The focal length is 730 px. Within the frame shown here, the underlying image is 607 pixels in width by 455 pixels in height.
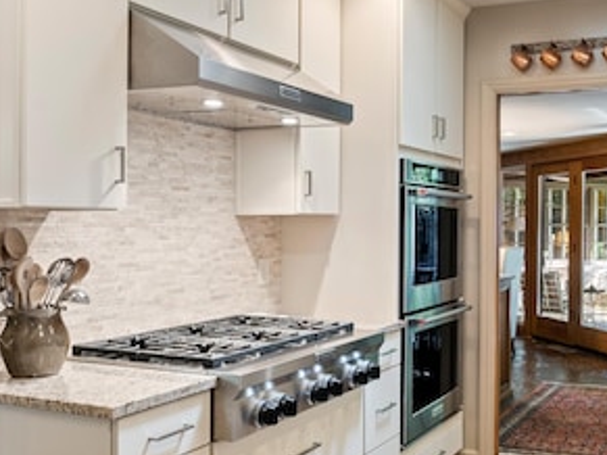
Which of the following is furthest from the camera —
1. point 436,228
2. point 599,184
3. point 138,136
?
point 599,184

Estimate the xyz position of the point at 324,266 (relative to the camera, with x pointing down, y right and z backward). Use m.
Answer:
(0.18, 0.11, -3.40)

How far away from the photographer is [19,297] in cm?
219

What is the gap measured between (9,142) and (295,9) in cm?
141

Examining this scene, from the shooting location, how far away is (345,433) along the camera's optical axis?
276cm

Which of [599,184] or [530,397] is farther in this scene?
[599,184]

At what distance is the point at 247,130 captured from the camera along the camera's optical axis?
127 inches

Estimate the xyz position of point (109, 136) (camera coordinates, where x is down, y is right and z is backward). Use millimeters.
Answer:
(-265, -554, -2287)

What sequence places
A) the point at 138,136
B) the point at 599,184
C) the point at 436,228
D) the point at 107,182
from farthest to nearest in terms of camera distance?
the point at 599,184 > the point at 436,228 > the point at 138,136 > the point at 107,182

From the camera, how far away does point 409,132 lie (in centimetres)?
331

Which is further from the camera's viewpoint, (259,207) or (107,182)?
(259,207)

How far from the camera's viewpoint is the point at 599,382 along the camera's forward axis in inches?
235

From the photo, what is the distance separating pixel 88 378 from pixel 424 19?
2.25 metres

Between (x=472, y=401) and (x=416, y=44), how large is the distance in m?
1.92

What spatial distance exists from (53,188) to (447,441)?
2.41 metres

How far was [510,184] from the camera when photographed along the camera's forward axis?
29.0 feet

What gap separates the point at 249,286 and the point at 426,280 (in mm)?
824

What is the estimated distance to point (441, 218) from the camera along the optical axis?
3596 mm

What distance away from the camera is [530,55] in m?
3.78

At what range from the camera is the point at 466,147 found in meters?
3.95

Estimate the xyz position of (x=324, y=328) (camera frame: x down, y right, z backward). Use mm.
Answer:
(377, 85, -2735)

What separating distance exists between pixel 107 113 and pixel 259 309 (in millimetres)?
1344
